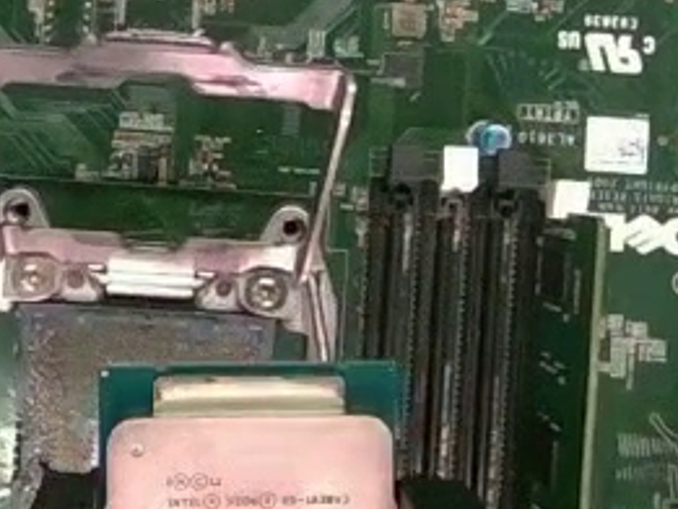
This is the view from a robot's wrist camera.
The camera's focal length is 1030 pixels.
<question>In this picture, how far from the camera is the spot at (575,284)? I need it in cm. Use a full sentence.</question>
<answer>The estimated depth of the spot at (575,284) from the camera is 19.8 cm.</answer>
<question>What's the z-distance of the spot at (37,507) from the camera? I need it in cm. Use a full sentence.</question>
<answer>In camera coordinates, the spot at (37,507) has a depth of 13.9 cm.</answer>
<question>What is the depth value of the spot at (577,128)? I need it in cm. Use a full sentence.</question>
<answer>The spot at (577,128) appears at a camera distance of 22.2 cm.</answer>
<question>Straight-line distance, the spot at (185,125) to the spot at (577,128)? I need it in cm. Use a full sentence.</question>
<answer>The Euclidean distance from the spot at (185,125) to the spot at (577,128) measures 8.2 cm.</answer>
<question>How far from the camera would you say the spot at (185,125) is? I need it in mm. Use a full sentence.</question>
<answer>The z-distance from the camera to the spot at (185,125) is 209 mm.</answer>
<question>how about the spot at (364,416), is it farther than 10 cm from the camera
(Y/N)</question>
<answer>Y</answer>
